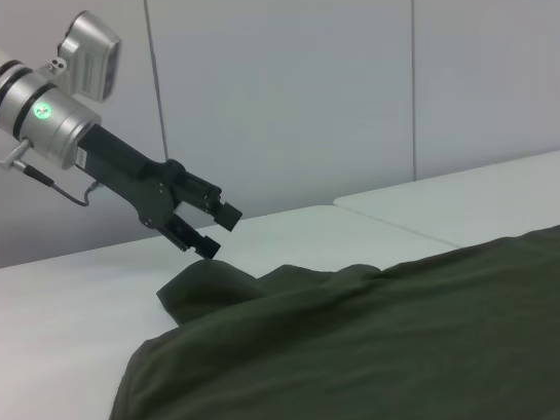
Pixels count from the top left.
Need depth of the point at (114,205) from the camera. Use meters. 0.825
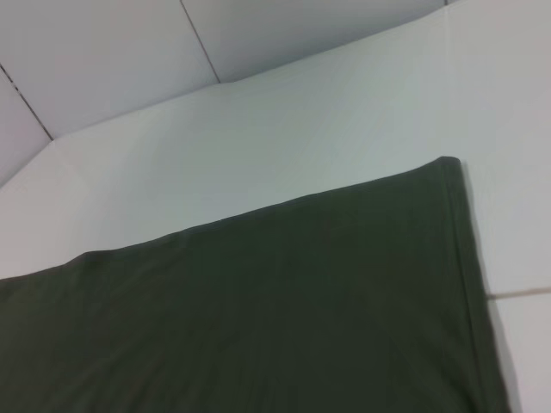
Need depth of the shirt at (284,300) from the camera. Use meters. 0.380
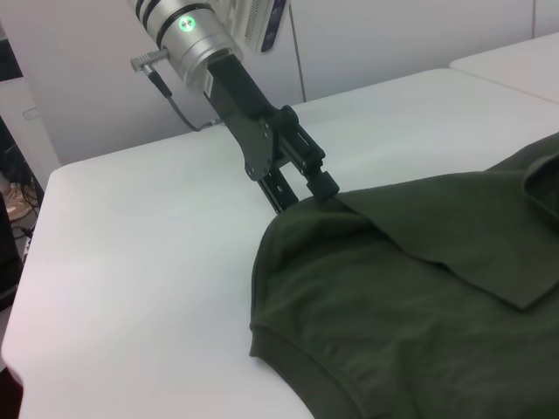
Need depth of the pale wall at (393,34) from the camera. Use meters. 0.835
